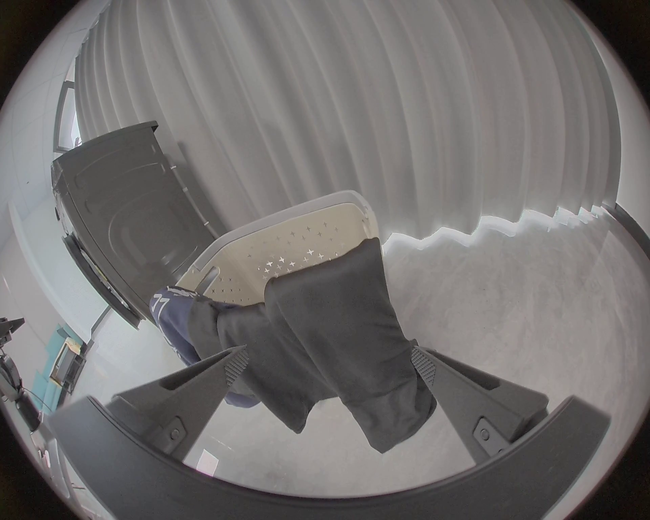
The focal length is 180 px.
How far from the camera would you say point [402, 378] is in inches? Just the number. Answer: 9.4
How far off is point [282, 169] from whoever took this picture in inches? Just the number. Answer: 25.5
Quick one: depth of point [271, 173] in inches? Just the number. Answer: 25.6
